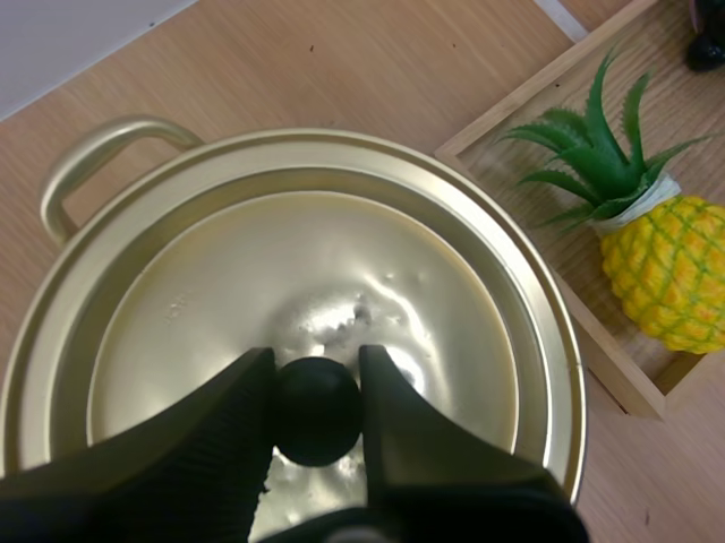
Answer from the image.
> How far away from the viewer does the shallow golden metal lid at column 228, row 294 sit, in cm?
13.9cm
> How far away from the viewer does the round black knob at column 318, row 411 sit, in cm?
11.6cm
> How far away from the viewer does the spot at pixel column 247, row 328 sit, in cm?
13.9cm
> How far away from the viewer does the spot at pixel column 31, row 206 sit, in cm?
20.9cm
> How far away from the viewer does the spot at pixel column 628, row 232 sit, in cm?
18.1cm
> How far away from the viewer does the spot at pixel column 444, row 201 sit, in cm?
14.6cm
